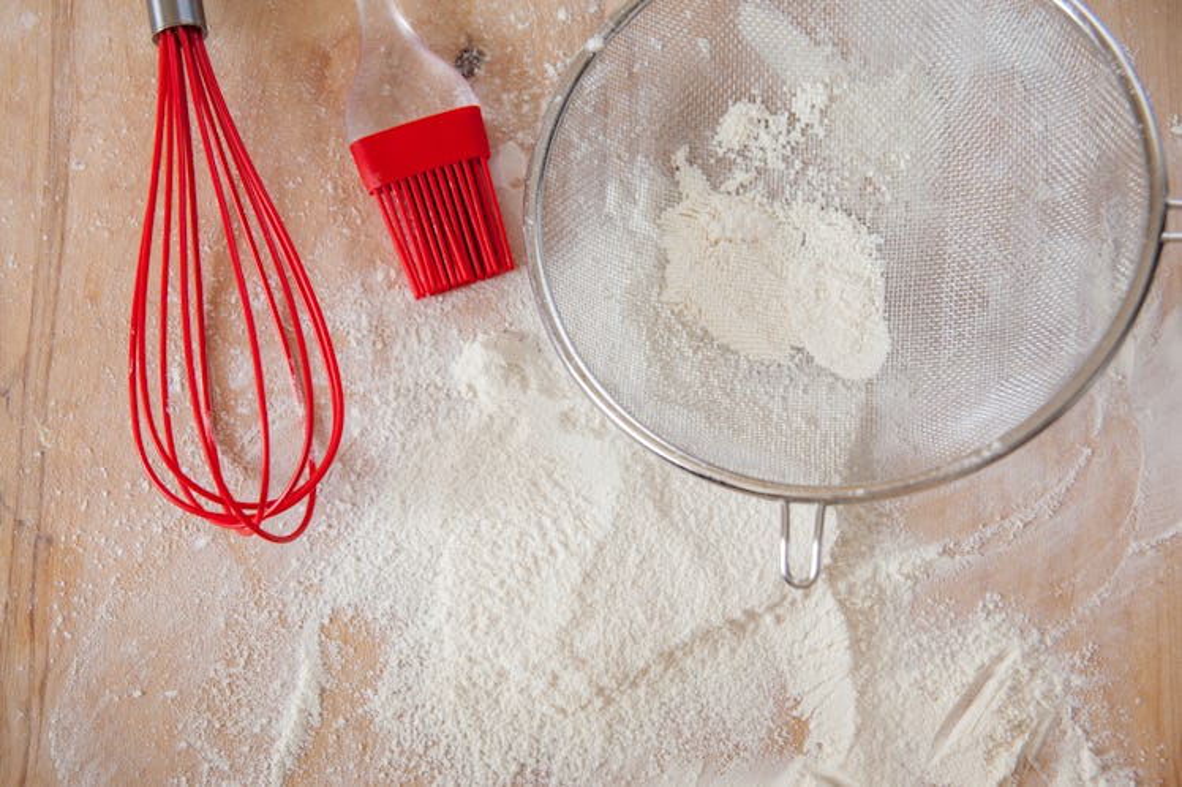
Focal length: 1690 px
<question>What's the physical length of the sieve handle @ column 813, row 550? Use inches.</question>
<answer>Roughly 1.1 in.</answer>
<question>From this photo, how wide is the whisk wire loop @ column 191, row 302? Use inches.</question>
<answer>Roughly 2.3 in.</answer>
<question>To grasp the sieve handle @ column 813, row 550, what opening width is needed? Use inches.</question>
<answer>Roughly 0.5 in.</answer>
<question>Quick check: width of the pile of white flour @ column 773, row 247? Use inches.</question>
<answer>Roughly 2.6 in.</answer>
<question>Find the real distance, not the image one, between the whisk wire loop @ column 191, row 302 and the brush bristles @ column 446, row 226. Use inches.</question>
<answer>Roughly 3.5 in.</answer>
